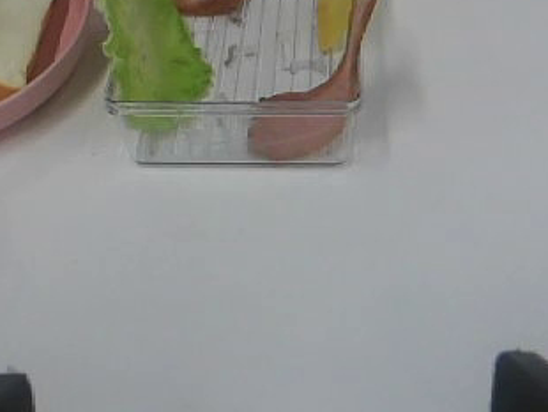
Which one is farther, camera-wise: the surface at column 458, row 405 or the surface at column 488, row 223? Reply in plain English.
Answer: The more distant is the surface at column 488, row 223.
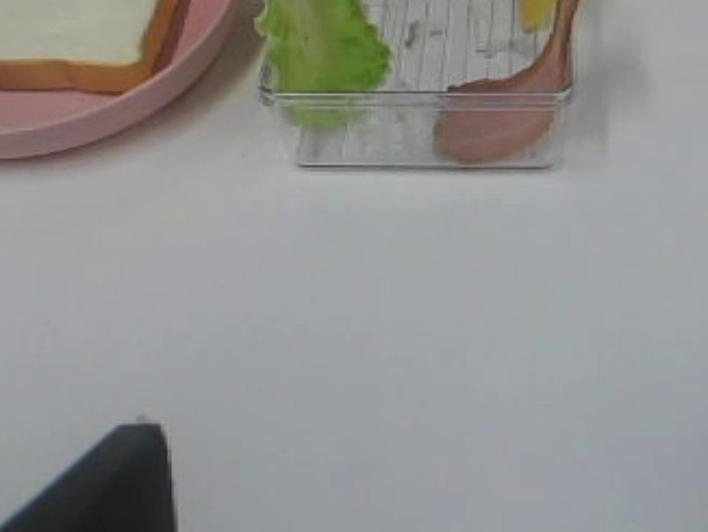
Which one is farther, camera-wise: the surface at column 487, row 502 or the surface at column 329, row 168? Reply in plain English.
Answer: The more distant is the surface at column 329, row 168.
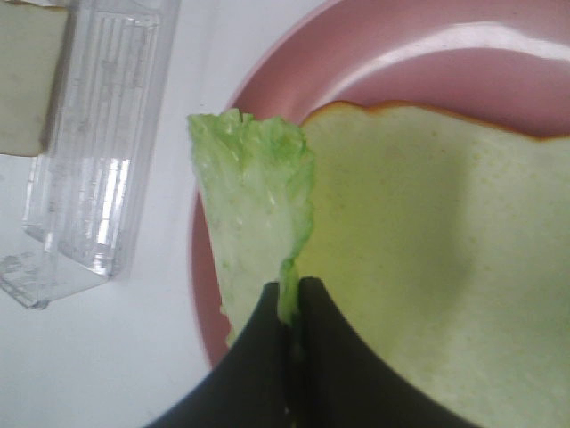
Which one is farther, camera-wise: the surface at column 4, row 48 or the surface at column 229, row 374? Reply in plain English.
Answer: The more distant is the surface at column 4, row 48.
